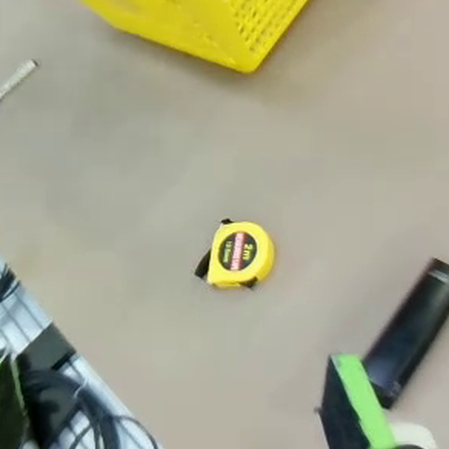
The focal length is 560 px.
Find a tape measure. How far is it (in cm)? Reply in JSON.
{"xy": [237, 259], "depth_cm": 49.9}
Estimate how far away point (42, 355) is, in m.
0.768
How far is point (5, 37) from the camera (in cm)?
97.4
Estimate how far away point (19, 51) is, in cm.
91.9
